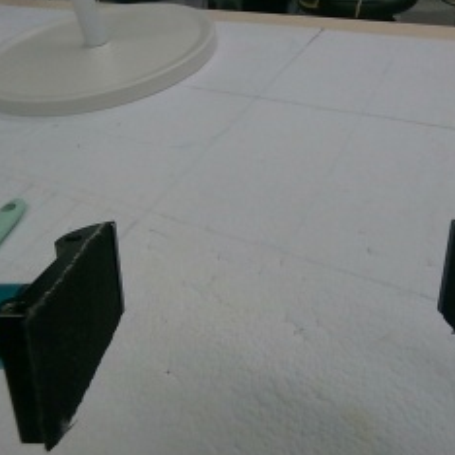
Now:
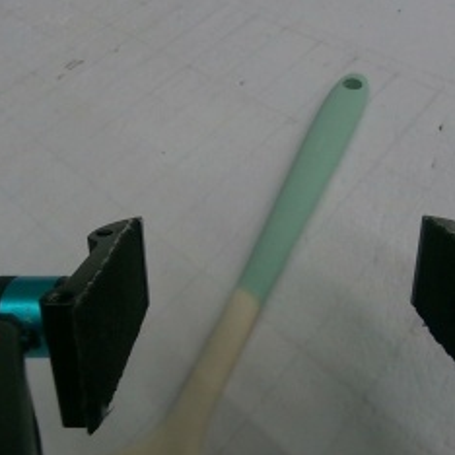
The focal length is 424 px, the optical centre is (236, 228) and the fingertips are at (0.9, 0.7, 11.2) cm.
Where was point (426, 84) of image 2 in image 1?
[73, 197]
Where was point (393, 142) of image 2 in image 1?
[29, 246]
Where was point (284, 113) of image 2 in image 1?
out of view
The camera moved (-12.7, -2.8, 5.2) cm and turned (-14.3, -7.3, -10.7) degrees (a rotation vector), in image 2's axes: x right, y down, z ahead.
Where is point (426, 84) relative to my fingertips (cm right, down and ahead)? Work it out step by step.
Same point in image 1: (73, 197)
Lens distortion: small
Corrected for the turn = (73, 197) rotated by (14.3, 7.3, 10.7) degrees = (143, 64)
Shift in x = 143 − 426 = -283 px
Pixels from centre = 143 − 236 = -93 px
Depth = (focal length × move right − pixels from centre × move ahead) / shift = (424 × (-12.7) − (-93) × 5.2) / (-283) = (-5384.8 − (-483.6)) / (-283) = -4901.2 / (-283) = 17.3 cm
Right of the camera = (x − centre x) × depth / focal length = (426 − 236) × 17.3 / 424 = 7.8 cm
Down from the camera = (y − centre y) × depth / focal length = (84 − 228) × 17.3 / 424 = -5.9 cm
Offset = (right, down, depth) − fingertips = (7.8, -5.9, 17.3) − (0.9, 0.7, 11.2) = (6.9, -6.6, 6.1) cm
Between the fingers? no
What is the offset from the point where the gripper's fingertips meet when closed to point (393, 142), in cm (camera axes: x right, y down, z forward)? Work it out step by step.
Same point in image 1: (29, 246)
Lens distortion: small
Corrected for the turn = (29, 246) rotated by (14.3, 7.3, 10.7) degrees = (97, 108)
Shift in x = 97 − 393 = -296 px
Pixels from centre = 97 − 236 = -139 px
Depth = (focal length × move right − pixels from centre × move ahead) / shift = (424 × (-12.7) − (-139) × 5.2) / (-296) = (-5384.8 − (-722.8)) / (-296) = -4662 / (-296) = 15.8 cm
Right of the camera = (x − centre x) × depth / focal length = (393 − 236) × 15.8 / 424 = 5.9 cm
Down from the camera = (y − centre y) × depth / focal length = (142 − 228) × 15.8 / 424 = -3.2 cm
Offset = (right, down, depth) − fingertips = (5.9, -3.2, 15.8) − (0.9, 0.7, 11.2) = (5.0, -3.9, 4.6) cm
Between the fingers? no
